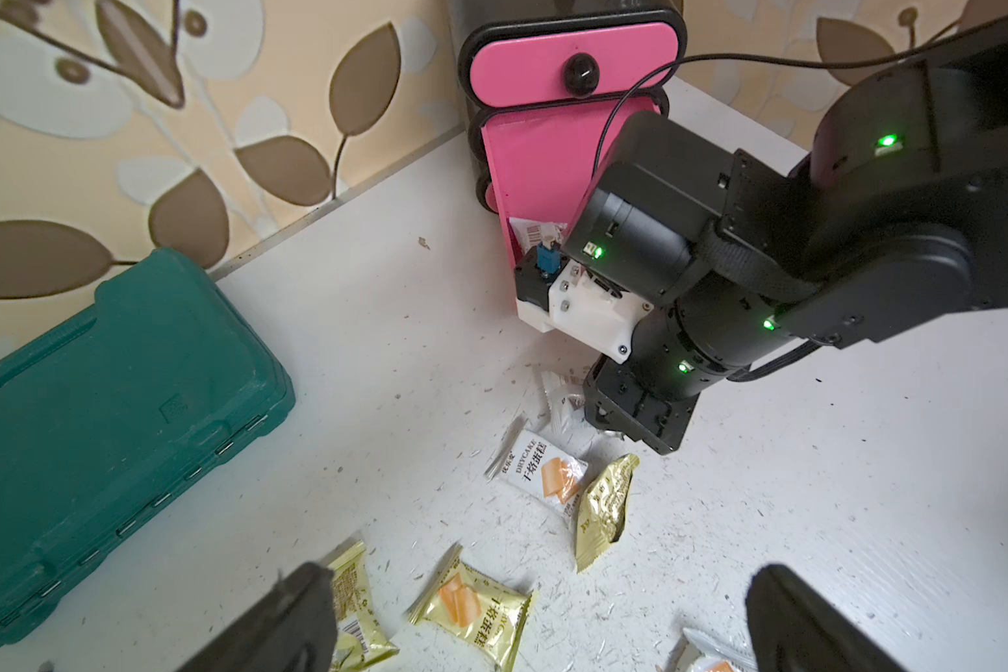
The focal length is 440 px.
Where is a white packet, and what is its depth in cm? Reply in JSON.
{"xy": [540, 469], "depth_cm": 33.9}
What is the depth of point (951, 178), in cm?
12.6
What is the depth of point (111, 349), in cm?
34.3
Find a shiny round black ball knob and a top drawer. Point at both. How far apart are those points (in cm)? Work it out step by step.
Shiny round black ball knob: pixel (579, 69), depth ~ 35.4 cm
Top drawer: pixel (514, 74), depth ~ 35.9 cm
Difference across the image ~ 5.3 cm
Depth difference = 35.9 - 35.4 = 0.5 cm
Total distance = sqrt(difference across the image**2 + depth difference**2) = sqrt(5.3**2 + 0.5**2) = 5.3 cm
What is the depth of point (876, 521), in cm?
34.5
